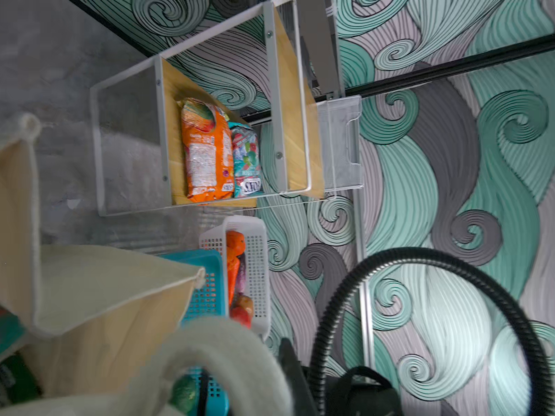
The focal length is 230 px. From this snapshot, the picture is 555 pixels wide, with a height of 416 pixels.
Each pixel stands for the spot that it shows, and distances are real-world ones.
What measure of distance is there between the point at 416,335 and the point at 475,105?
0.680 metres

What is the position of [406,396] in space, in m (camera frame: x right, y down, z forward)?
(0.420, 0.578, 0.768)

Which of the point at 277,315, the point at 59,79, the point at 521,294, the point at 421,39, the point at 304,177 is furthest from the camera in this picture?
the point at 277,315

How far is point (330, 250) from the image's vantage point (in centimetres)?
84.8

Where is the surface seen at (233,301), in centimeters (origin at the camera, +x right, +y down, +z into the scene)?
(-13.8, 27.4, 71.4)

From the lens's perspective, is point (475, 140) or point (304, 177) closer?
point (304, 177)

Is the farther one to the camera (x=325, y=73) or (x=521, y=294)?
(x=521, y=294)

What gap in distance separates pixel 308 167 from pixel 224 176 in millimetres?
208

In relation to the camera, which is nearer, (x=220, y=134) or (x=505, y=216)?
(x=220, y=134)

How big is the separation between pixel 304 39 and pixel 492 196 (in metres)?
0.717

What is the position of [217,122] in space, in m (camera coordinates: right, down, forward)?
(-0.100, -0.132, 0.387)

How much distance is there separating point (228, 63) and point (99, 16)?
278 millimetres

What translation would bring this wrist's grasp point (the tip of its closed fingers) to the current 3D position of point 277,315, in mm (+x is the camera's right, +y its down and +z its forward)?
(2, 347, 820)

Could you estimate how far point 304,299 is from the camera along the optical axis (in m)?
0.878

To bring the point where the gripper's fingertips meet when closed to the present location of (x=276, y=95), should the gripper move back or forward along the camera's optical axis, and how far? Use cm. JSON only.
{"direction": "forward", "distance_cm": 17.2}

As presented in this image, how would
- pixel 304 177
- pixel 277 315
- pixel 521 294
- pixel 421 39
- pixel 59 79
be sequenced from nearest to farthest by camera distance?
pixel 304 177 → pixel 59 79 → pixel 421 39 → pixel 521 294 → pixel 277 315

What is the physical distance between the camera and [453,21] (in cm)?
56.8

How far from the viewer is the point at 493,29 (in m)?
0.610

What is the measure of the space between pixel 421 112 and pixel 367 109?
6.34 inches

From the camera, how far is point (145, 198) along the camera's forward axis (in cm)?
46.9

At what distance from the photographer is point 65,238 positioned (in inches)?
13.01

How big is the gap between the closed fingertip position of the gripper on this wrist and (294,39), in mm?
283

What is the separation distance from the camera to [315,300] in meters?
0.864

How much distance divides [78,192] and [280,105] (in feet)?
1.112

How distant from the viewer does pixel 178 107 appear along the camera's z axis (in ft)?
1.146

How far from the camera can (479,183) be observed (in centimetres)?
71.5

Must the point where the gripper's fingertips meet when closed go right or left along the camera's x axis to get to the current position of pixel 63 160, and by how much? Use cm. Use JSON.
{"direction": "left", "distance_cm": 31.9}
